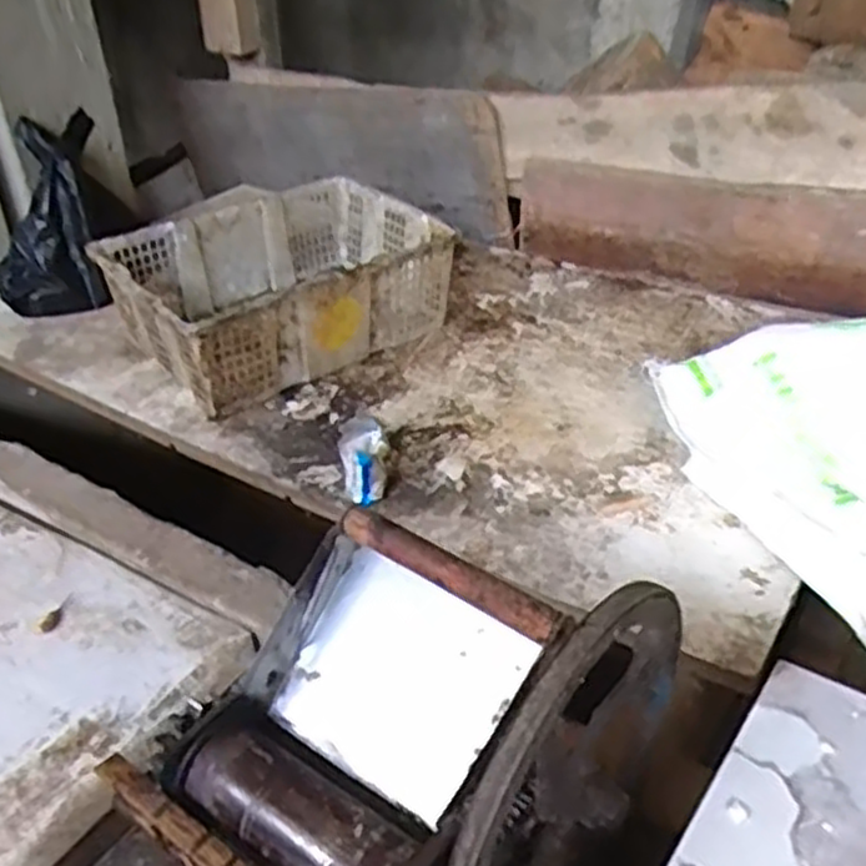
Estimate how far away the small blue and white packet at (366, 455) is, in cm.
113.5
